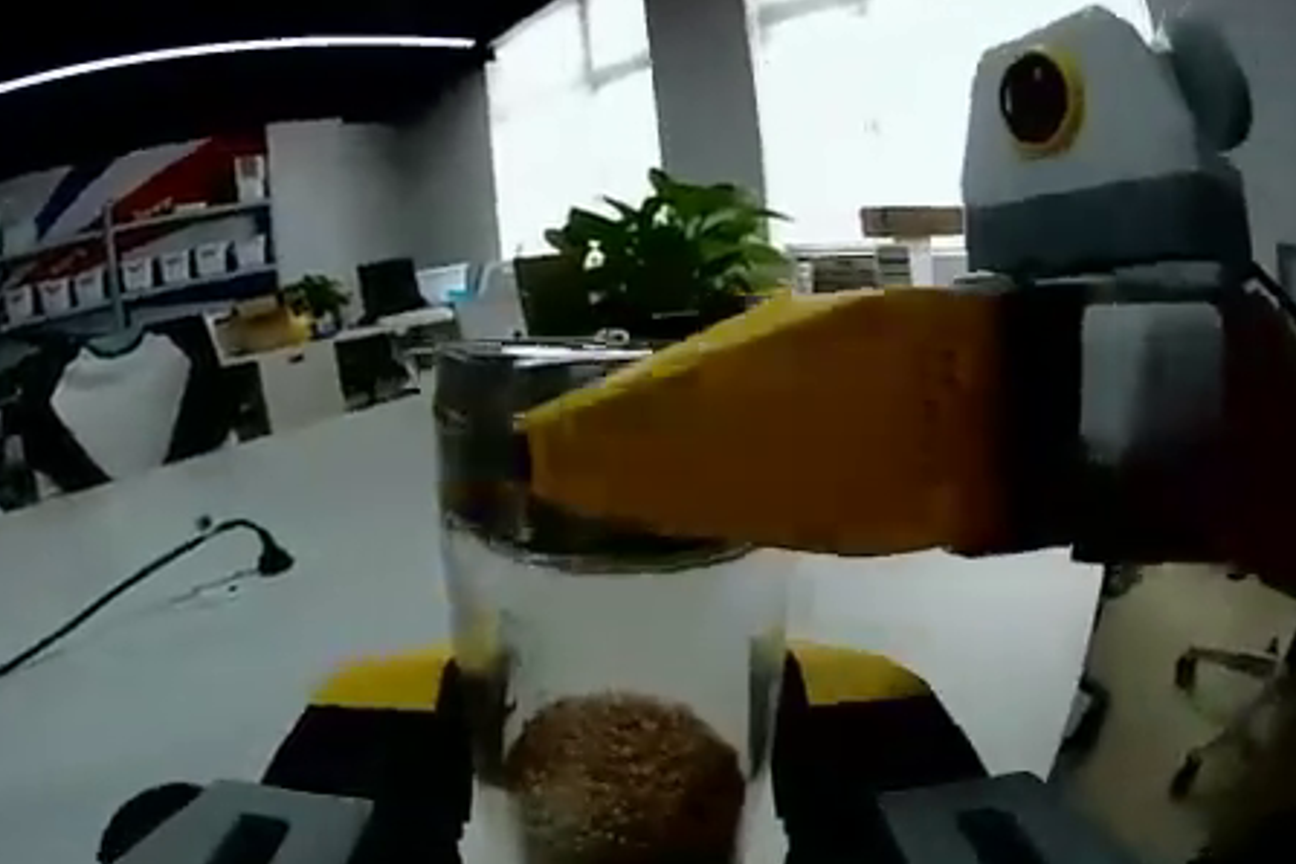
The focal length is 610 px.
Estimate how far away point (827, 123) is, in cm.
235.1
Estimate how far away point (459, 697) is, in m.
0.096
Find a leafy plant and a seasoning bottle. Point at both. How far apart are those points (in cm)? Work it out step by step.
Leafy plant: pixel (650, 250), depth ≈ 91.2 cm
Seasoning bottle: pixel (613, 694), depth ≈ 7.8 cm
Difference across the image ≈ 24.8 cm
Depth difference = 91.2 − 7.8 = 83.4 cm
Distance = √(difference across the image² + depth difference²) = √(24.8² + 83.4²) = 87.0 cm
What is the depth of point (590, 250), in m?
1.018
